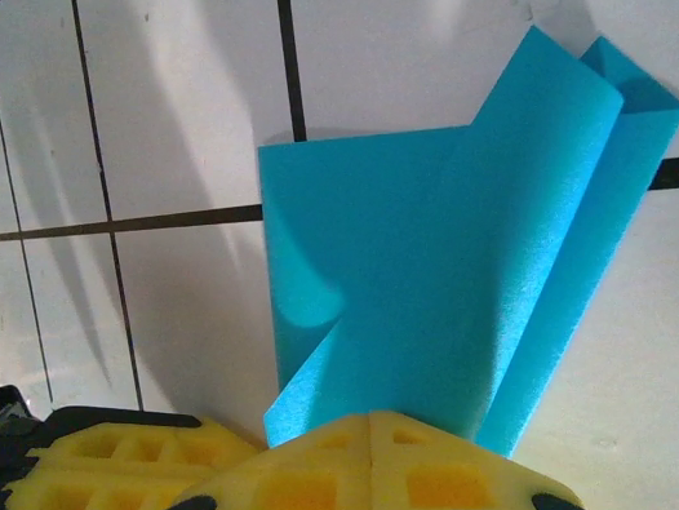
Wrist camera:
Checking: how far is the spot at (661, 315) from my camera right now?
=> ~6.8 cm
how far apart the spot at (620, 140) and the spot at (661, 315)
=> ~2.5 cm
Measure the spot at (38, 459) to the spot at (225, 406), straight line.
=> ~4.6 cm
